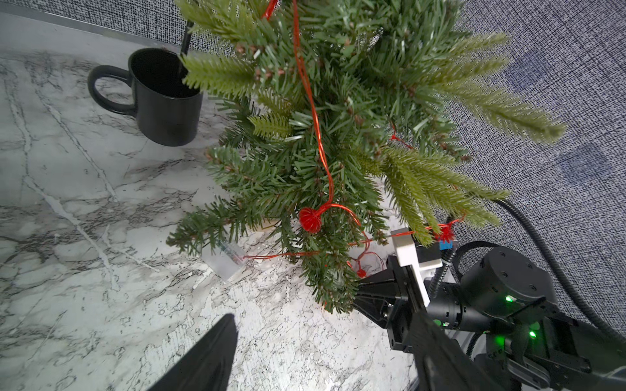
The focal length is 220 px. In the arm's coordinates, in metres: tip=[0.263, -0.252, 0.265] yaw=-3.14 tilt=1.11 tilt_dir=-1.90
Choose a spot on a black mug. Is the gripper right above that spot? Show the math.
Black mug: at (164, 109)
Where the gripper would land: (208, 333)
Gap right in the image: about -0.124 m
Gap up in the image: about 0.231 m
Image right, in the arm's axes = (cos(yaw), sin(yaw)) = (cos(-3.14), sin(-3.14)) = (-1.000, -0.002)
Image up, in the arm's axes = (-sin(yaw), cos(yaw)) = (0.002, -1.000)
Move = gap right * image right + gap up * image up = -0.124 * (-1.000, -0.002) + 0.231 * (0.002, -1.000) = (0.124, -0.231) m
Goal = tip + move = (0.263, -0.252) + (0.124, -0.231) = (0.387, -0.483) m
Length of the move = sqrt(0.124^2 + (-0.231)^2) = 0.262 m
Lined up (within 0.02 m)? 0.262 >= 0.02, so no
